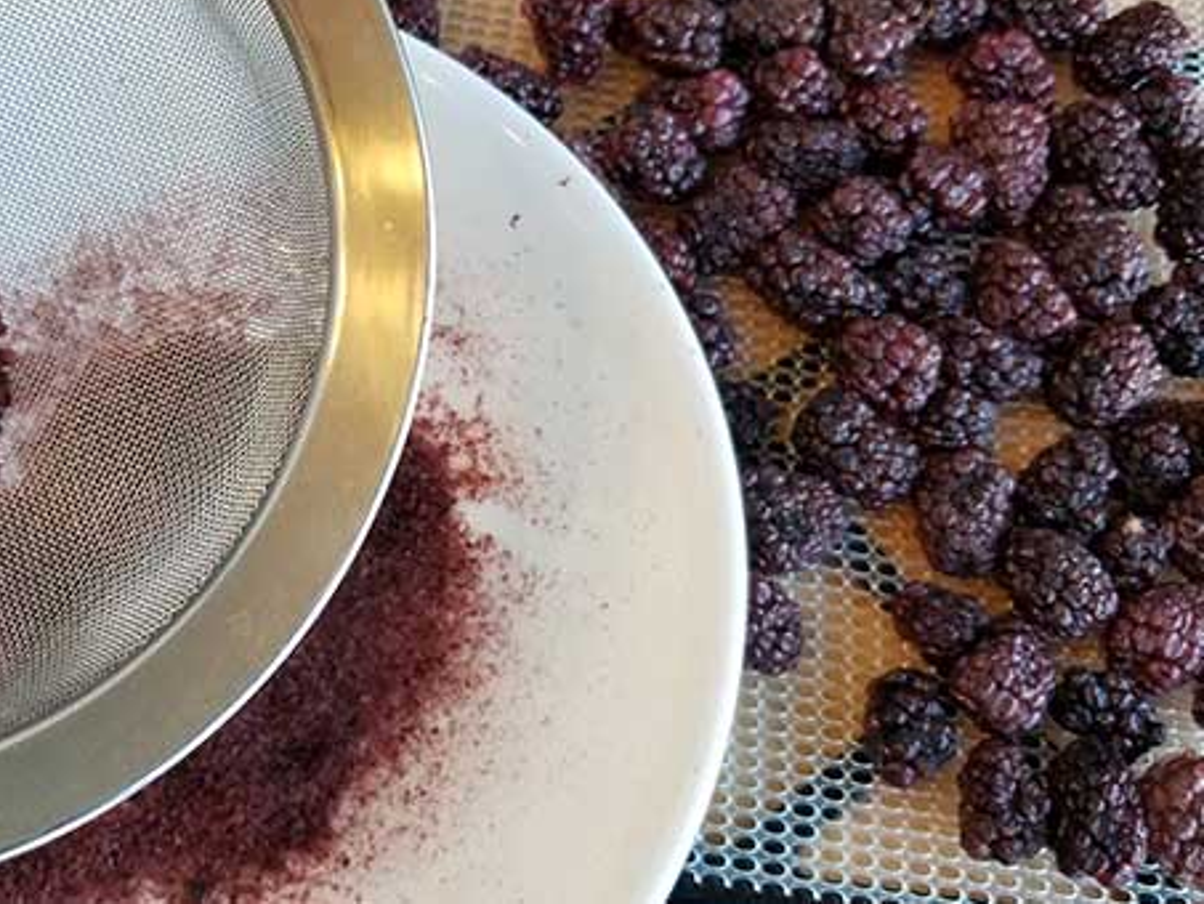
the dried blackberry @ column 1096, row 814 - width: 0.5 in
physical length of the dried blackberry @ column 1096, row 814: 0.8 in
the dried blackberry @ column 1096, row 814 depth: 14.9 in
